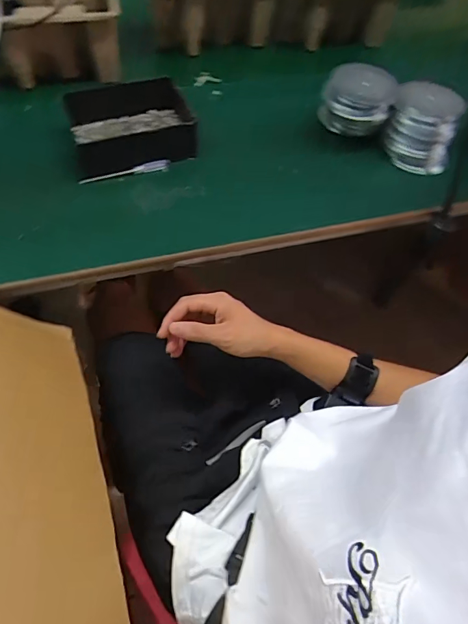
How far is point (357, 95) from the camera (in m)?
0.595
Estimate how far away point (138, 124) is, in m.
0.562
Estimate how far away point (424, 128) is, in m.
0.581
